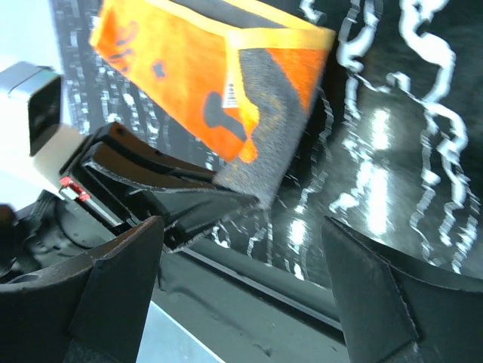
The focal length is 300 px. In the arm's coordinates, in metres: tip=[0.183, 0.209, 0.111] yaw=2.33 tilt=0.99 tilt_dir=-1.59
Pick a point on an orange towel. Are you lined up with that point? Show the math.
Orange towel: pixel (176, 48)
Going straight down, the gripper lands at: (342, 188)
Offset right in the picture ≈ -0.196 m
Offset up in the picture ≈ 0.122 m
Picture right, in the arm's axes = (cos(yaw), sin(yaw)) = (cos(2.33), sin(2.33)) = (-0.688, 0.725)
Picture up, in the arm's axes = (-sin(yaw), cos(yaw)) = (-0.725, -0.688)
Move = offset right × picture right + offset up × picture up = -0.196 × (-0.688, 0.725) + 0.122 × (-0.725, -0.688) = (0.046, -0.226) m
Goal = tip + move = (0.183, 0.209) + (0.046, -0.226) = (0.229, -0.017) m
Length of the move = √(0.046² + (-0.226)²) = 0.231 m
Lined up (within 0.02 m)? 0.231 ≥ 0.02, so no
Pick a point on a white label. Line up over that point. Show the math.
White label: pixel (227, 96)
Going straight down, the gripper lands at: (342, 188)
Offset right in the picture ≈ -0.118 m
Offset up in the picture ≈ 0.069 m
Picture right, in the arm's axes = (cos(yaw), sin(yaw)) = (cos(2.33), sin(2.33)) = (-0.688, 0.725)
Picture up, in the arm's axes = (-sin(yaw), cos(yaw)) = (-0.725, -0.688)
Move = offset right × picture right + offset up × picture up = -0.118 × (-0.688, 0.725) + 0.069 × (-0.725, -0.688) = (0.031, -0.133) m
Goal = tip + move = (0.183, 0.209) + (0.031, -0.133) = (0.214, 0.076) m
Length of the move = √(0.031² + (-0.133)²) = 0.137 m
Already lined up (within 0.02 m)? 0.137 ≥ 0.02, so no
